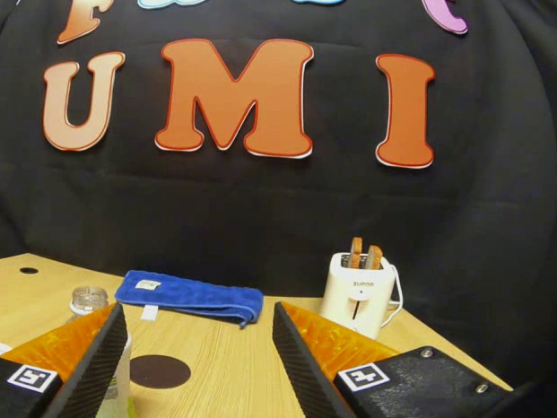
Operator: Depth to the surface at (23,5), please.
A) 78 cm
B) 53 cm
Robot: B
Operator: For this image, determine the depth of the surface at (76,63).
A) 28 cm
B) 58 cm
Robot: B
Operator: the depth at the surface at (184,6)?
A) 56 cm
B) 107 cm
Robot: A
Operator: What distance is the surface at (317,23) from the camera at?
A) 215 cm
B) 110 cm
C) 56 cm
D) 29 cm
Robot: C
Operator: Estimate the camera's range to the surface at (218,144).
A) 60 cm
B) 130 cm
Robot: A
